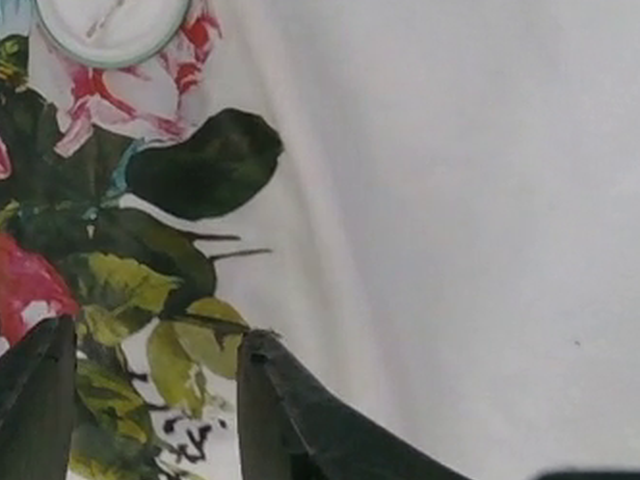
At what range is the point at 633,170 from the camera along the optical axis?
22.3 centimetres

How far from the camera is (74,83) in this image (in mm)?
216

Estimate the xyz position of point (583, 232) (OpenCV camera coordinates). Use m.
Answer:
(0.064, -0.002, 0.224)

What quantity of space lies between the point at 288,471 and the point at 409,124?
14.6cm

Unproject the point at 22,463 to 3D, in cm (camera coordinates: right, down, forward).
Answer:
(-3.4, 2.6, 9.1)

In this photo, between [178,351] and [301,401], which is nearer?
[301,401]

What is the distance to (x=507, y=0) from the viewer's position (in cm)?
21.7

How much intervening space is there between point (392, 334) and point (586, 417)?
0.178 ft

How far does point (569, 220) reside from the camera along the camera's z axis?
0.22m

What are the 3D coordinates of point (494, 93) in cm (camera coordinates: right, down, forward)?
(4.2, -3.7, 22.0)

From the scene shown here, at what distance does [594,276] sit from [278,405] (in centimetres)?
14.4

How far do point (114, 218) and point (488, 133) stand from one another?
0.324 feet

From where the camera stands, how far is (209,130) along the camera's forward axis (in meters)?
0.22

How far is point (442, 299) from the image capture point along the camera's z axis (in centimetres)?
22.5

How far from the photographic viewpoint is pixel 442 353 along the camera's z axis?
0.23 metres

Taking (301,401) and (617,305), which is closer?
(301,401)

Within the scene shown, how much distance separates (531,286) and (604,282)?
0.058 ft

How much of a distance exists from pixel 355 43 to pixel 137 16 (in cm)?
5.7

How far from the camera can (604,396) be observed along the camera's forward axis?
22.9cm

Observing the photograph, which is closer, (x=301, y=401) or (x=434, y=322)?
(x=301, y=401)

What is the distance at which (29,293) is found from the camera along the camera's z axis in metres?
0.22
